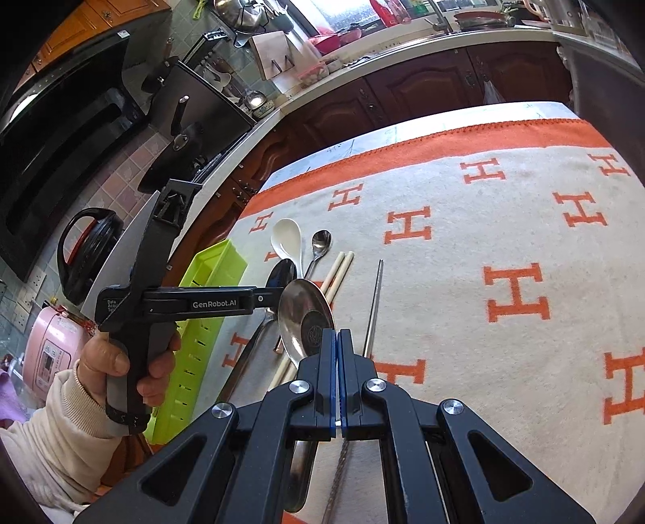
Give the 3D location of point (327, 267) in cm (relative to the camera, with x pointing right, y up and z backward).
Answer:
(-0.6, 1.0, -25.6)

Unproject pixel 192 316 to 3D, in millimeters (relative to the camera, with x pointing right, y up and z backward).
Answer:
(-98, -27, -150)

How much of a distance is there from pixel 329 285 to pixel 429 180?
0.161m

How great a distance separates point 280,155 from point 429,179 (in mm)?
723

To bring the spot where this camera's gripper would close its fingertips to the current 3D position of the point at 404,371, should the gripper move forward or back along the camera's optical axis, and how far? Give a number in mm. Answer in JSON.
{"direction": "forward", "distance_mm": 25}

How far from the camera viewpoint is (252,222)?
1.433 ft

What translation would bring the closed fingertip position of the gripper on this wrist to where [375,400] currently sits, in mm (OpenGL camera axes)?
(13, -4, 57)

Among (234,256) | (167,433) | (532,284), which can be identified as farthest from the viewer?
(234,256)

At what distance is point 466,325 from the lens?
0.148 metres

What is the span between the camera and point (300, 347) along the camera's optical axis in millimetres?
140

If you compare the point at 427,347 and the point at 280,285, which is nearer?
the point at 427,347

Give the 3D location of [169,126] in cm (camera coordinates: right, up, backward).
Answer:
(-77.2, 70.8, -80.8)

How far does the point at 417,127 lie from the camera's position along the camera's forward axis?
34.6cm

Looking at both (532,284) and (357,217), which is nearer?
(532,284)

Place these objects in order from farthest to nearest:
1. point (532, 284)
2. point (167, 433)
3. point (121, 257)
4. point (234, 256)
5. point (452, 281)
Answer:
point (121, 257)
point (234, 256)
point (167, 433)
point (452, 281)
point (532, 284)

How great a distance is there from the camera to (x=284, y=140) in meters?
0.826

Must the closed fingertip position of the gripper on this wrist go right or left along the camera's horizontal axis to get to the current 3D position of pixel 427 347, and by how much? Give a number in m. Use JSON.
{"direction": "right", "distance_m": 0.062}

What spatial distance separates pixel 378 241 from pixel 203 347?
246 mm

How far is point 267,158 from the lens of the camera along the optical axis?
0.759 meters

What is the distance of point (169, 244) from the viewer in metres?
0.152

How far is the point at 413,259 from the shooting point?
7.98 inches

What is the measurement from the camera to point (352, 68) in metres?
0.623

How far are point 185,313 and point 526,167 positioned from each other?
33.7cm

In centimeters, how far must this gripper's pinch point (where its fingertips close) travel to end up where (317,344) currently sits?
1.2

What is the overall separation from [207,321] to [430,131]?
425mm

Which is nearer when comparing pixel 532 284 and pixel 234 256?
pixel 532 284

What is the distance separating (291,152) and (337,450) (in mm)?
950
